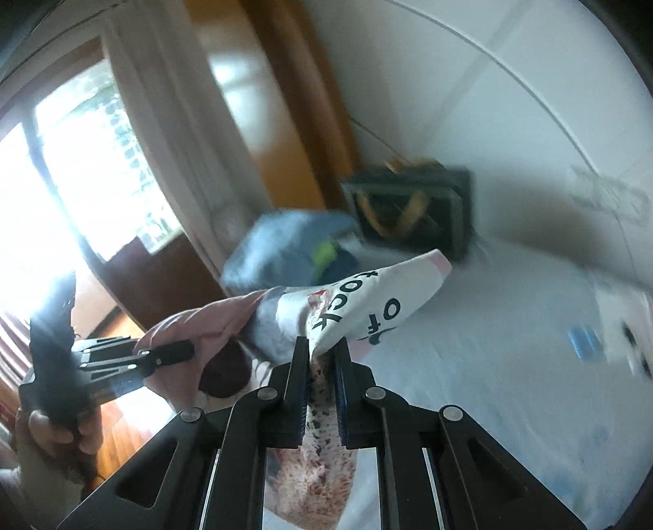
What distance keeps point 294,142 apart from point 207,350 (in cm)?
68.1

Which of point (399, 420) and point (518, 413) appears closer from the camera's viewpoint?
point (399, 420)

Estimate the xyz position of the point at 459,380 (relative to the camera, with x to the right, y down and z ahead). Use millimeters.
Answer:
(220, 164, 341)

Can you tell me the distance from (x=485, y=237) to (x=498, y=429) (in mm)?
480

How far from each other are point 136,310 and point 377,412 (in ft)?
5.87

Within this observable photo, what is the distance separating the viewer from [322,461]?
0.10 metres

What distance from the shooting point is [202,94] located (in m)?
0.92

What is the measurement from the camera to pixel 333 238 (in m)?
0.56

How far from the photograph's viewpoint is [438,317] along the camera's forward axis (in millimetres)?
446

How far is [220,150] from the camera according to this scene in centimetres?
113.6

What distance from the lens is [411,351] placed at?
41.5 cm

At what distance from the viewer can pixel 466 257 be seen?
0.53 metres

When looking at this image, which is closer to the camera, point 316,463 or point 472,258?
point 316,463

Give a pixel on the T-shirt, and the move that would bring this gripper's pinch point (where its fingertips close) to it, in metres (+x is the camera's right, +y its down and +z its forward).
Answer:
(359, 306), offset (0.016, -0.023, -0.012)

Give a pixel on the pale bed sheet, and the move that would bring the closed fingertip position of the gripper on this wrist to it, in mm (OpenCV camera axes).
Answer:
(490, 367), offset (275, 110, 202)

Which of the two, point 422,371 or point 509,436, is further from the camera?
point 422,371

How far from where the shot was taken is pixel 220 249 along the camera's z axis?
4.238 feet

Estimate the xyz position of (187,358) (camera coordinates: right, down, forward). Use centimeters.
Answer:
(-11.1, 6.6, 17.9)

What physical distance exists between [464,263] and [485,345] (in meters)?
0.22
